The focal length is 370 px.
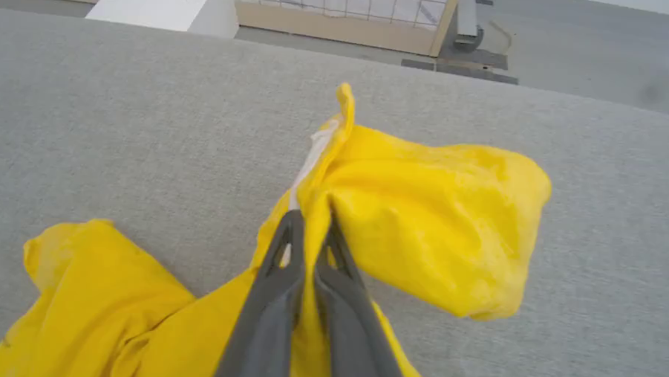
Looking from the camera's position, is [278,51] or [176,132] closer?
[176,132]

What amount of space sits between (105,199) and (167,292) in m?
0.096

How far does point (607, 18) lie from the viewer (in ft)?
3.075

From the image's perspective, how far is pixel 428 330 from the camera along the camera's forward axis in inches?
7.94

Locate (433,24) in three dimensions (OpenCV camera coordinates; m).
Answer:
(0.205, -0.341, 0.781)

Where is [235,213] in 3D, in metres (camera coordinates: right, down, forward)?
(-0.063, 0.016, 0.227)

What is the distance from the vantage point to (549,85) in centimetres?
85.0

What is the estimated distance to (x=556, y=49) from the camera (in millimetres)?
912

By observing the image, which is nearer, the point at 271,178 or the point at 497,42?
the point at 271,178

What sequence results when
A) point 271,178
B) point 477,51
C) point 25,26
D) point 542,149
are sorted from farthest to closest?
point 477,51, point 25,26, point 542,149, point 271,178

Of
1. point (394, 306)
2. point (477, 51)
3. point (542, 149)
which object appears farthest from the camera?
point (477, 51)

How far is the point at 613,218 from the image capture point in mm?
250

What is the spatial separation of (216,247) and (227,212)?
2.4cm

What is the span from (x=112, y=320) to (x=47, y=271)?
59mm

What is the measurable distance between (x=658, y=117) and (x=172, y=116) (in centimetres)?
38.4

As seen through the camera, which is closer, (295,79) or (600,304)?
(600,304)

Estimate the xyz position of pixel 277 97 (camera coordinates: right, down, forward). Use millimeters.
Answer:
(-45, -72, 287)

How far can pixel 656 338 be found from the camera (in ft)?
0.699

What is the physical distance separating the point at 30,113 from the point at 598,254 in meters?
0.409

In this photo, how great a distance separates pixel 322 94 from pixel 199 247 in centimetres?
15.3

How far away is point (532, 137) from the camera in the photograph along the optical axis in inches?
11.13

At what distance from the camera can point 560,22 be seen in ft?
3.145

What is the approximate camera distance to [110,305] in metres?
0.154
